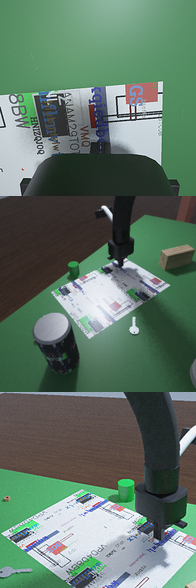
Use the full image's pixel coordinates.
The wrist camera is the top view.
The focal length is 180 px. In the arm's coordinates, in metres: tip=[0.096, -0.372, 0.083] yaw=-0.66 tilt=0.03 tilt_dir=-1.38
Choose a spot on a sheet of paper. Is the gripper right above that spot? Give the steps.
Sheet of paper: at (59, 129)
Spot straight below the gripper: (100, 139)
Offset right in the image ≈ -0.037 m
Offset up in the image ≈ 0.010 m
Image right, in the arm's axes = (cos(yaw), sin(yaw)) = (cos(-0.66), sin(-0.66)) = (0.790, -0.613)
Image up, in the arm's axes = (-sin(yaw), cos(yaw)) = (0.613, 0.790)
Move = offset right × image right + offset up × image up = -0.037 × (0.790, -0.613) + 0.010 × (0.613, 0.790) = (-0.023, 0.031) m
New position = tip + move = (0.096, -0.372) + (-0.023, 0.031) = (0.073, -0.341) m
Distance to move = √((-0.023)² + 0.031²) = 0.039 m
Lined up (within 0.02 m)? 0.039 ≥ 0.02, so no
